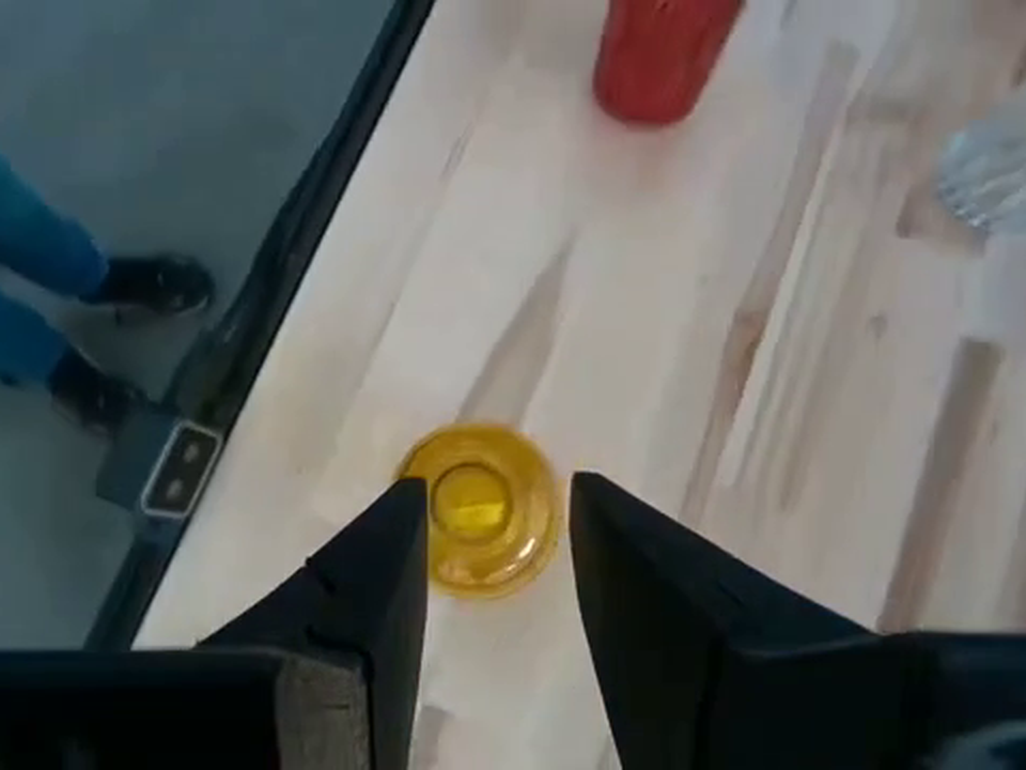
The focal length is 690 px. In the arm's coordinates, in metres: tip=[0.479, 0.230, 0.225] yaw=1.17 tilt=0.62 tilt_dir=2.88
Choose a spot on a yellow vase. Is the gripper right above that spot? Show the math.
Yellow vase: at (473, 507)
Where the gripper would land: (503, 533)
Offset right in the picture ≈ -0.009 m
Offset up in the picture ≈ 0.008 m
Picture right, in the arm's axes = (cos(yaw), sin(yaw)) = (cos(1.17), sin(1.17)) = (0.390, 0.921)
Picture up, in the arm's axes = (-sin(yaw), cos(yaw)) = (-0.921, 0.390)
Move = offset right × picture right + offset up × picture up = -0.009 × (0.390, 0.921) + 0.008 × (-0.921, 0.390) = (-0.011, -0.005) m
Target = tip + move = (0.479, 0.230) + (-0.011, -0.005) = (0.468, 0.225) m
Distance to move = √((-0.011)² + (-0.005)²) = 0.012 m
Lined up (within 0.02 m)? 0.012 < 0.02, so yes
